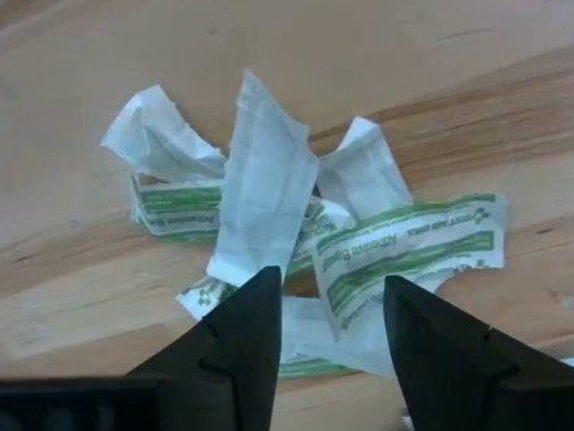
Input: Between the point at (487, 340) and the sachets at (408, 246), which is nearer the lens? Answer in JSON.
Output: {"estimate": "point at (487, 340)"}
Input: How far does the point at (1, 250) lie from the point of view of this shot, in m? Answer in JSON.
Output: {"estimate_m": 0.137}
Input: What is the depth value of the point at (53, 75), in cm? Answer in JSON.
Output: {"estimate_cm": 10.8}
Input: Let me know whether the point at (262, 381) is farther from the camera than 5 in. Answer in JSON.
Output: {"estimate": false}
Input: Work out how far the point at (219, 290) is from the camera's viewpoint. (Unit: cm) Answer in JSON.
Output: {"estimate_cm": 12.9}
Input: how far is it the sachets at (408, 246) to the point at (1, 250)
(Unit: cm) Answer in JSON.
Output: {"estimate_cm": 12.9}
